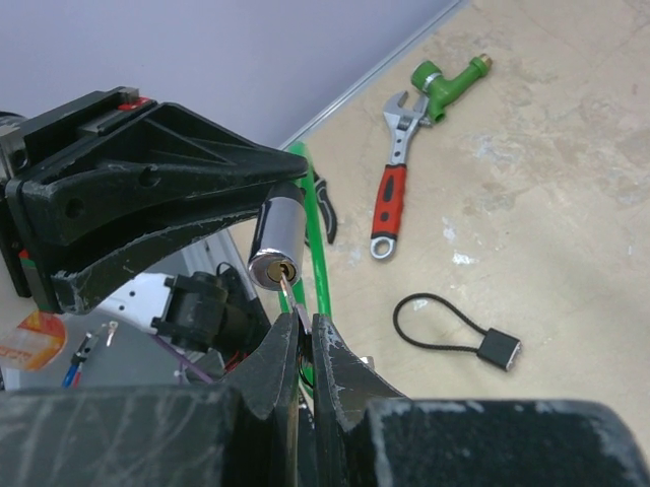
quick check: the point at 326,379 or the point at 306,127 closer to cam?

point at 326,379

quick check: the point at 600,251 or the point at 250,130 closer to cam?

point at 600,251

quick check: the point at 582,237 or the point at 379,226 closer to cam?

point at 582,237

